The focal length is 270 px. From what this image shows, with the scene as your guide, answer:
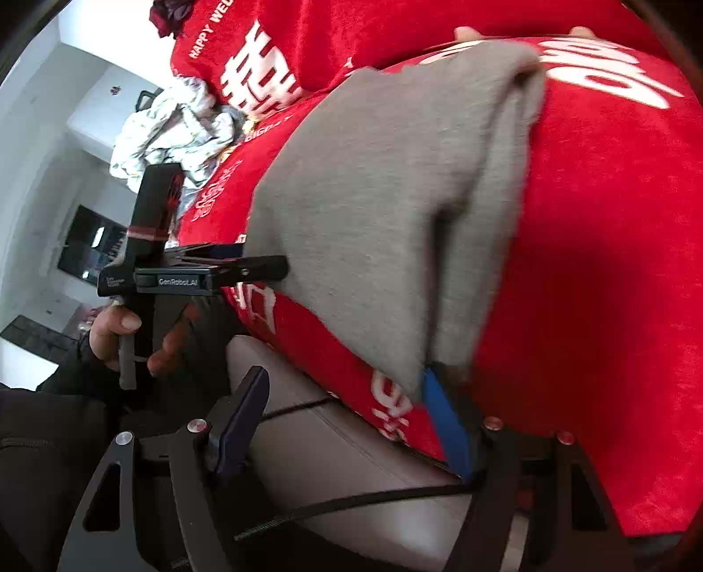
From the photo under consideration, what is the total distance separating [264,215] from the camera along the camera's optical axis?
8.05 inches

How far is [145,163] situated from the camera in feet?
2.15

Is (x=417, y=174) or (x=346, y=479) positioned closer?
(x=417, y=174)

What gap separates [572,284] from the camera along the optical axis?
9.0cm

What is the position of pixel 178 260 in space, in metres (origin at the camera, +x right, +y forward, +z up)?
(-0.133, 0.178, 0.022)

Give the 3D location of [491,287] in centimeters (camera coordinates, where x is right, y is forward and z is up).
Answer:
(6.2, 10.9, 0.0)

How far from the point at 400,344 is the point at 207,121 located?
91.4cm

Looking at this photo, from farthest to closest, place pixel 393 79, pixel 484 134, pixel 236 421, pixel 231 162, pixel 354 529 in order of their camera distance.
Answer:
1. pixel 231 162
2. pixel 393 79
3. pixel 354 529
4. pixel 484 134
5. pixel 236 421

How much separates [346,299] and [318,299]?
0.088 ft

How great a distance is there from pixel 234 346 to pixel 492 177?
35.6 cm

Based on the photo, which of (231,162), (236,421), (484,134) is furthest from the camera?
(231,162)

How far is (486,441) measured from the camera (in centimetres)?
6.5

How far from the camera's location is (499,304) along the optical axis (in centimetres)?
11.0

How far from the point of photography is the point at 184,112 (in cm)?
60.1

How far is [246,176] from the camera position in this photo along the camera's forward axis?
491mm

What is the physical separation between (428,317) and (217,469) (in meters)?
0.10

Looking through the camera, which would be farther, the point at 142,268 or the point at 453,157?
the point at 142,268

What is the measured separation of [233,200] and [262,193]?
32.3cm

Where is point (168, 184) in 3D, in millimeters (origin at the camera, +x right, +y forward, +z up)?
(-137, 161, 79)

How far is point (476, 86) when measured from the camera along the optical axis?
101 millimetres

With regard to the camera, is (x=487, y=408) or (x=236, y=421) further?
(x=487, y=408)

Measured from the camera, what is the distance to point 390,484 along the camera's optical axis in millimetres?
140

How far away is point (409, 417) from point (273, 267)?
0.14 meters
